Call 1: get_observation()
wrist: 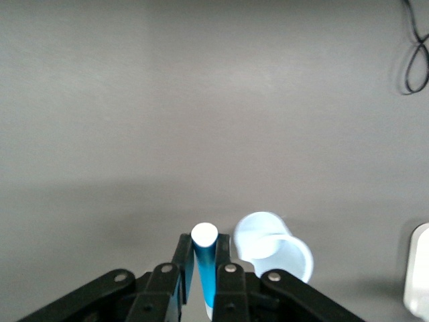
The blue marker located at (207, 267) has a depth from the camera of 0.153 m.
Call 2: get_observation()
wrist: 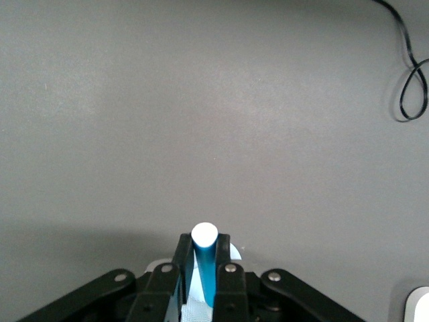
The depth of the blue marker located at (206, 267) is 0.155 m.
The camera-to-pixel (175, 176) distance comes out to 0.318 m.
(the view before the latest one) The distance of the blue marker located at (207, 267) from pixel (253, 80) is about 0.294 m.
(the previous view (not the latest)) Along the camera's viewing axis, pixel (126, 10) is 0.350 m out.
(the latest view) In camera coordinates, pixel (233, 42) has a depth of 0.328 m.
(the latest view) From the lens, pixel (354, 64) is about 0.342 m away.
